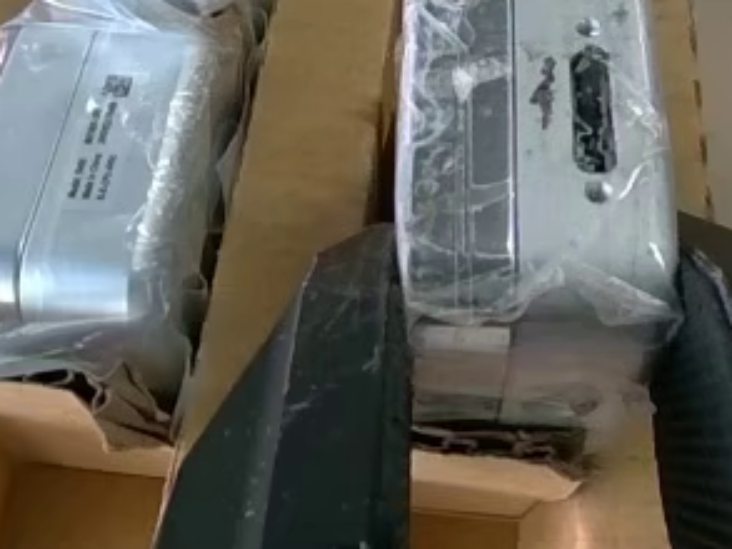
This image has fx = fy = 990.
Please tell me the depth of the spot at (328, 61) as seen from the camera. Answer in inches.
~5.2 in.

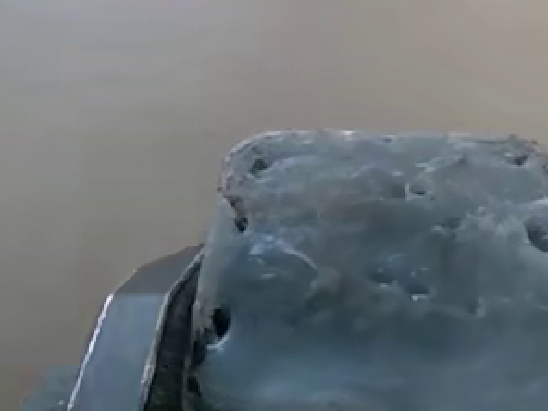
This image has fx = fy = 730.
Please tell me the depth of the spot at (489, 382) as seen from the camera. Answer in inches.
~2.7 in.

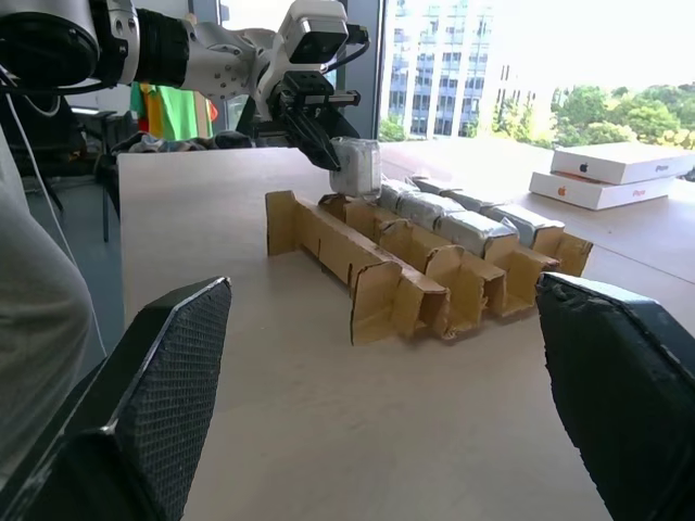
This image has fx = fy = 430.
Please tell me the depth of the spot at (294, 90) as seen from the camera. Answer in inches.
~13.3 in.

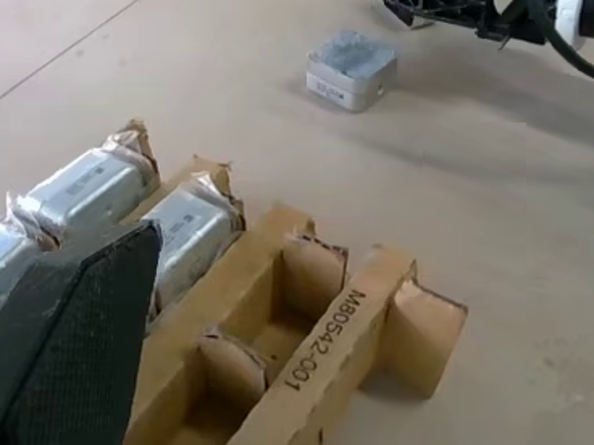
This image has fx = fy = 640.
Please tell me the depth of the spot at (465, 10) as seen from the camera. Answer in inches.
~13.4 in.

